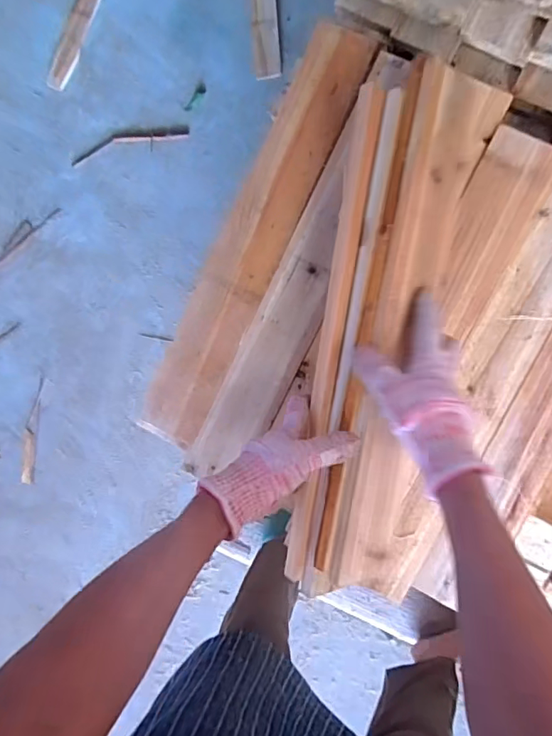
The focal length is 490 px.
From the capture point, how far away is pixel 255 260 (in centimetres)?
55.3

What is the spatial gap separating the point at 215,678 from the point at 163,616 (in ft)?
0.811

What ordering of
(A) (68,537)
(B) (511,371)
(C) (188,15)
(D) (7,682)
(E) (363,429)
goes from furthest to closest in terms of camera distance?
(A) (68,537), (C) (188,15), (B) (511,371), (E) (363,429), (D) (7,682)

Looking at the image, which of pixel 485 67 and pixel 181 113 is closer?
pixel 485 67

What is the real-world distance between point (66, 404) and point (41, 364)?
0.153 m

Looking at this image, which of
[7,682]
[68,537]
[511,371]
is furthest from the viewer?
[68,537]

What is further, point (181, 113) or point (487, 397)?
point (181, 113)

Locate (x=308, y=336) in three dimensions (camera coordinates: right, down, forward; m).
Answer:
(0.036, -0.035, 0.544)

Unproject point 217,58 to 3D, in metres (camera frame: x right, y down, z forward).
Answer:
(-0.175, -0.922, 1.474)

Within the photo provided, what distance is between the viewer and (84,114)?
1.542 metres

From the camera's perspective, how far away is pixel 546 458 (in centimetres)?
51.8

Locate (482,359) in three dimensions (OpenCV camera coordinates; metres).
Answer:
(0.218, -0.009, 0.522)

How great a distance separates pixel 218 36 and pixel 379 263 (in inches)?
53.24

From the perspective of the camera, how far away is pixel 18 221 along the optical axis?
5.184 ft

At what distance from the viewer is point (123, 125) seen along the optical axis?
1.524m

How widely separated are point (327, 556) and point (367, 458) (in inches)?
4.11

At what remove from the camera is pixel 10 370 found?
1621 millimetres

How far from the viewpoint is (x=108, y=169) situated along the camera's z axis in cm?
154.1

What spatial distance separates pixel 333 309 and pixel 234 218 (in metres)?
0.162

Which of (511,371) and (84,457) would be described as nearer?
(511,371)

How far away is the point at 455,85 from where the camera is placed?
46.1 cm

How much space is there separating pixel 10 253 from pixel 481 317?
60.73 inches

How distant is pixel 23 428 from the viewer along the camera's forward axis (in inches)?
64.07
